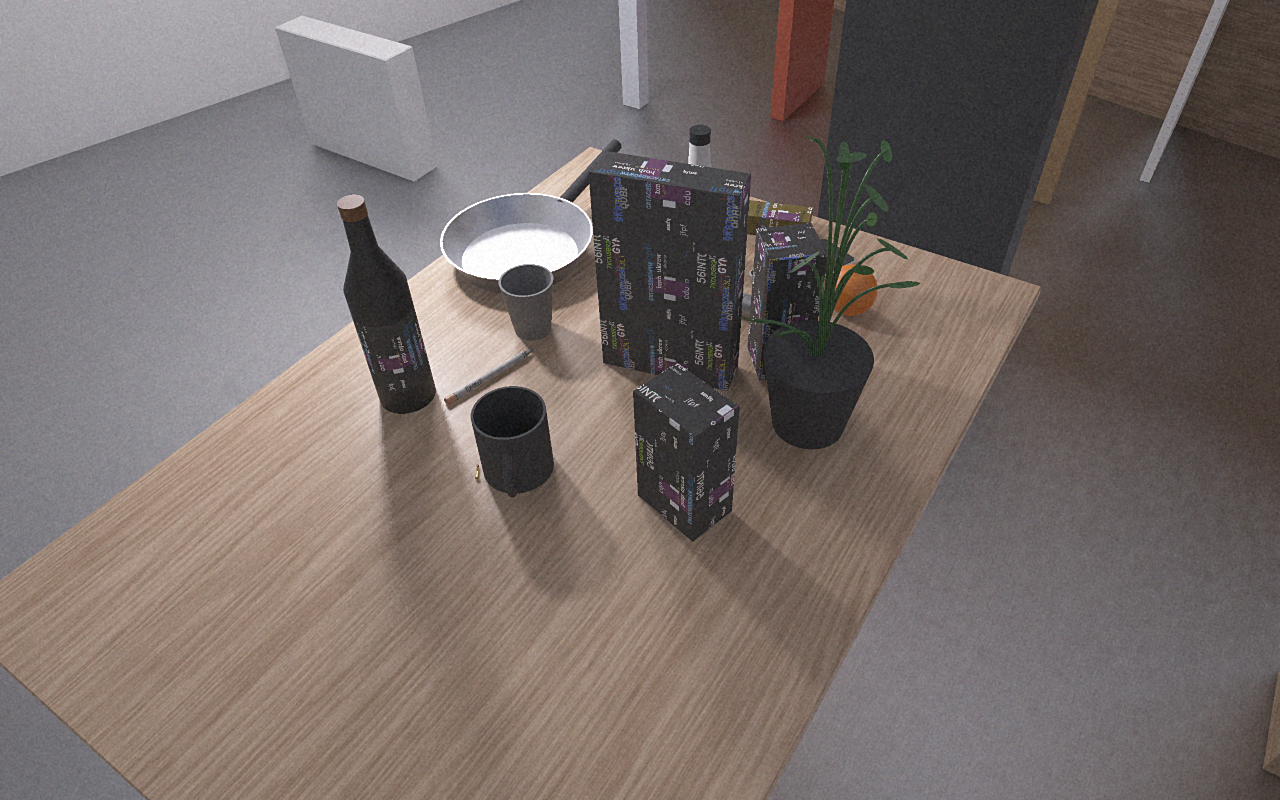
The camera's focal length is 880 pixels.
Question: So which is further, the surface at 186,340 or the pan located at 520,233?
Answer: surface at 186,340

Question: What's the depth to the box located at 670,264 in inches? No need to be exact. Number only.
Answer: 42

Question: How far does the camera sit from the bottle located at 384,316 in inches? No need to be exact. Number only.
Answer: 41

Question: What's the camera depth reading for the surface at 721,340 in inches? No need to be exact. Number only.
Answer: 44

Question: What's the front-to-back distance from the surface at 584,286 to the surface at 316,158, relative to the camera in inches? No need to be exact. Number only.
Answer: 82

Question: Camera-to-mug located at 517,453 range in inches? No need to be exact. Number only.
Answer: 40

